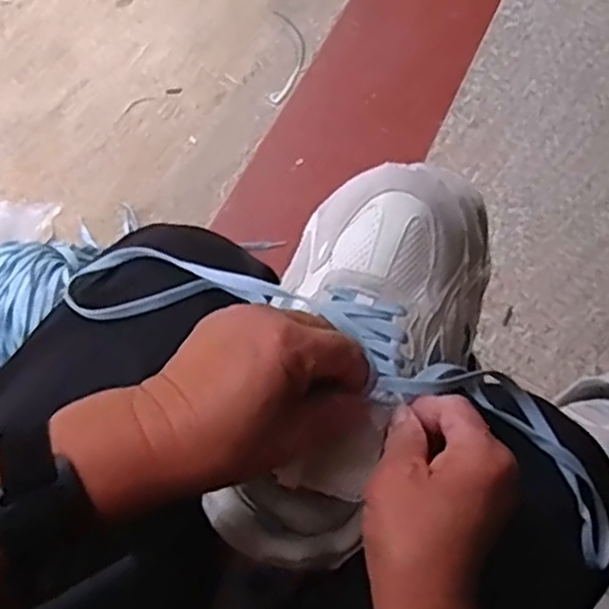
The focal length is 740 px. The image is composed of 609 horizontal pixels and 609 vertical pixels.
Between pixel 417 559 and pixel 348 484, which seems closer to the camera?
pixel 417 559

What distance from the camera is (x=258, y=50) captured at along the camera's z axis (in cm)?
108.6

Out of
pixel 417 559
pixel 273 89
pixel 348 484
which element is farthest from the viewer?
pixel 273 89

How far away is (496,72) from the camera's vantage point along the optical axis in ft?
3.497

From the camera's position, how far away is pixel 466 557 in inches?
12.94

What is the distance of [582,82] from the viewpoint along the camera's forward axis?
1068mm

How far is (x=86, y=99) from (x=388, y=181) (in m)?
0.785

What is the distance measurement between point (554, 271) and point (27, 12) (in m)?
0.906

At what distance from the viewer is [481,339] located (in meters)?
0.919

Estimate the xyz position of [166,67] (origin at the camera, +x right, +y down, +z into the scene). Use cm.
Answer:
(-20.7, -35.6, 108.5)

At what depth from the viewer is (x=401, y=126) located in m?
1.019

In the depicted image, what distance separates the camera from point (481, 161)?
3.320 feet

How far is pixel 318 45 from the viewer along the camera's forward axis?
3.519 feet

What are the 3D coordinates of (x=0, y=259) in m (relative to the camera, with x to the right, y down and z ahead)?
(-0.304, -0.047, 0.745)

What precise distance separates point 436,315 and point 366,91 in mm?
672

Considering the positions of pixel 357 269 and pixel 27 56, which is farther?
pixel 27 56

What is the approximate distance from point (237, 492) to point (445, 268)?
17.8 cm

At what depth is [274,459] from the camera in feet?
1.143

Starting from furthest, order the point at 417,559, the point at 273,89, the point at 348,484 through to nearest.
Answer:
the point at 273,89 > the point at 348,484 > the point at 417,559

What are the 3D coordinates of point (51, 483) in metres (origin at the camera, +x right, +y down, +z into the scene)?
(-0.102, 0.071, 0.306)

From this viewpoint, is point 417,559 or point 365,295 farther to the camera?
point 365,295

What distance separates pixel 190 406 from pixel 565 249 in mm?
761

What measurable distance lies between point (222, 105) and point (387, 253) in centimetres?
69.9
